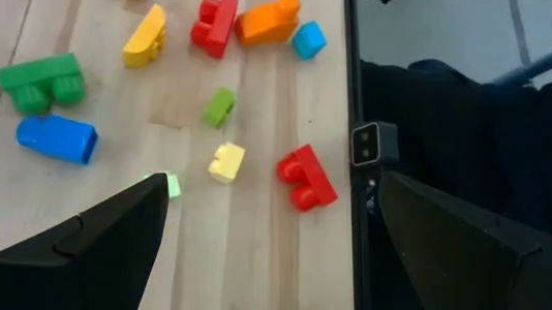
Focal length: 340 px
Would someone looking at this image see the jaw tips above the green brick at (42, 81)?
No.
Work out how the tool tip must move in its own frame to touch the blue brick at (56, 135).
17.0 cm left / 4.7 cm down / 16.2 cm forward.
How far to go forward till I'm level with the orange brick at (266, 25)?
29.2 cm.
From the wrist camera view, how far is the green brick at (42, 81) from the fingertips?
26.8 cm.
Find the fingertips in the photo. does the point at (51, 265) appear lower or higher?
Lower.
